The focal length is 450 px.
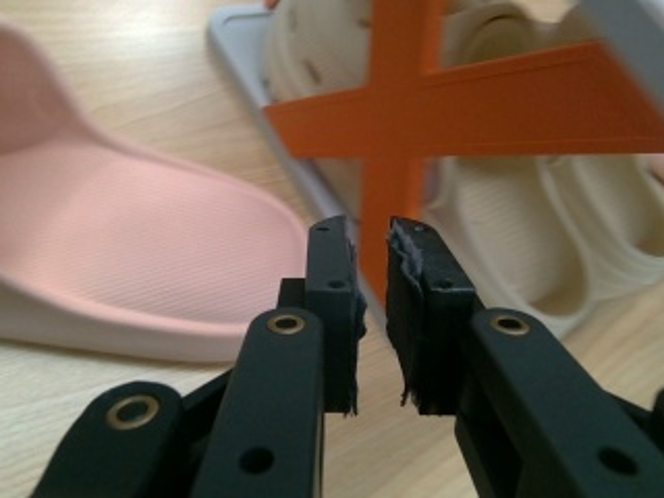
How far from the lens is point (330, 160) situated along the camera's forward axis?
243mm

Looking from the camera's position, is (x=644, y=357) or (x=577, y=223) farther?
(x=644, y=357)

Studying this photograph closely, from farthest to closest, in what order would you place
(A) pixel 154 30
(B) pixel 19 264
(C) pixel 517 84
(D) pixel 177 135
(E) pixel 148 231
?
(A) pixel 154 30
(D) pixel 177 135
(E) pixel 148 231
(B) pixel 19 264
(C) pixel 517 84

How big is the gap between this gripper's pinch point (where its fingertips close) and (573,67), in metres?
0.08

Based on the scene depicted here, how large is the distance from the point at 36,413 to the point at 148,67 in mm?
192

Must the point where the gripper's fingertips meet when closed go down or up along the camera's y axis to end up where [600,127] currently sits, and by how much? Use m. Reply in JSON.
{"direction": "up", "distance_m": 0.036}

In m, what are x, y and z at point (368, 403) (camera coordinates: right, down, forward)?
(0.018, 0.075, 0.220)

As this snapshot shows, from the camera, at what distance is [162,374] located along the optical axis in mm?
190

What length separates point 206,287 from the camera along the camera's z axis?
18.6 cm

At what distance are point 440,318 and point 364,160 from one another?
13.6 centimetres

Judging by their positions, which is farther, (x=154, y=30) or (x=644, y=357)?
(x=644, y=357)

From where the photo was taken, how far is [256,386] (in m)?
0.06

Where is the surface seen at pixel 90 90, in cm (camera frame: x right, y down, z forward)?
(-13.0, -8.5, 23.8)

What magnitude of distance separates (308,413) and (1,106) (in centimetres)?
19.0

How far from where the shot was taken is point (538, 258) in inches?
9.58

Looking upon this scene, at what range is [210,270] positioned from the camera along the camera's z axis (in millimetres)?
190

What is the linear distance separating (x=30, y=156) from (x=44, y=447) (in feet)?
0.38

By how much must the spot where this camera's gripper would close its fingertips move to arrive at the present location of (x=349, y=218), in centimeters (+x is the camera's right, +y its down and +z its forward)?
(0.2, -1.9, 13.9)

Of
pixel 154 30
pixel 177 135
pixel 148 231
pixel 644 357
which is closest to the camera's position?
pixel 148 231

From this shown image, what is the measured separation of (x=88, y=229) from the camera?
0.586ft

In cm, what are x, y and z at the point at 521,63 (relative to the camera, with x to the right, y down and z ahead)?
(5.8, -5.7, 13.8)

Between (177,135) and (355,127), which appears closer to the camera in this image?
(355,127)

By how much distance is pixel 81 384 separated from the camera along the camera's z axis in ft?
0.58

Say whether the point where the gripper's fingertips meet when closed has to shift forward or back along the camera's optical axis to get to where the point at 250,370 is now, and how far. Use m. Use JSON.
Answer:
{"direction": "back", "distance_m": 0.048}

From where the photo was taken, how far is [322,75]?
0.24m

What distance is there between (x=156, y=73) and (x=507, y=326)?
0.832 feet

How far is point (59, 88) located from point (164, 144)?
0.07m
